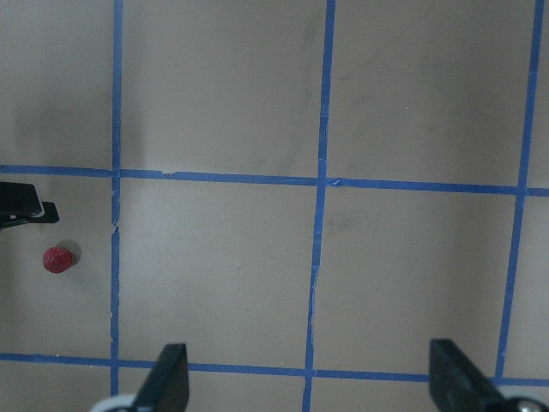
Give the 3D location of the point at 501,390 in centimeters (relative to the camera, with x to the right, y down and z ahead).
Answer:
(28.1, 22.7, 49.3)

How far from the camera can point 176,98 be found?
1.524 ft

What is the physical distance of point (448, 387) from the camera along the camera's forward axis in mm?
130

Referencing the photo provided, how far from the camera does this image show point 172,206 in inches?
18.77

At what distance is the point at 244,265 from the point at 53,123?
28.3 cm

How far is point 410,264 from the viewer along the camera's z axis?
0.479 m

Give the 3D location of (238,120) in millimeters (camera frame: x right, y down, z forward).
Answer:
(-43, -102, 466)

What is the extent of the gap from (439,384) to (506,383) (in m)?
0.451

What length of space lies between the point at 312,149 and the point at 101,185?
0.255 meters

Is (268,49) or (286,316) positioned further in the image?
(286,316)

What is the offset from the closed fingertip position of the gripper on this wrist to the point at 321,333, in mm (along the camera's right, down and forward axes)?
(44, 97, 329)

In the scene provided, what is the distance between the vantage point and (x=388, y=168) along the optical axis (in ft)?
1.538

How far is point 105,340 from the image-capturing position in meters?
0.493

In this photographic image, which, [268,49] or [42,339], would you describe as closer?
[268,49]

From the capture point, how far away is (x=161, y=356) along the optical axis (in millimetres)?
135

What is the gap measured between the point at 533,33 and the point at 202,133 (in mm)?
396

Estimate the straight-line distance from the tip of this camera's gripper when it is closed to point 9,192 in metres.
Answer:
0.316

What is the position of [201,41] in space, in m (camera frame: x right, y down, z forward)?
(-0.086, -0.191, 0.458)

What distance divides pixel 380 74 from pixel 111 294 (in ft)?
1.362

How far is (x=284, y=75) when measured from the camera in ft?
1.510

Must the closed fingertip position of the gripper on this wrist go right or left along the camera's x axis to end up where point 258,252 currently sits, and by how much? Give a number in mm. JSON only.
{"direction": "left", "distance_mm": 33}

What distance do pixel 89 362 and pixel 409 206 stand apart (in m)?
0.437

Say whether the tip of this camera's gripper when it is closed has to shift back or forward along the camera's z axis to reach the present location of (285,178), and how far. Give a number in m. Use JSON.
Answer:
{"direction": "forward", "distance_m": 0.311}

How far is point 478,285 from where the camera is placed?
48.1 centimetres
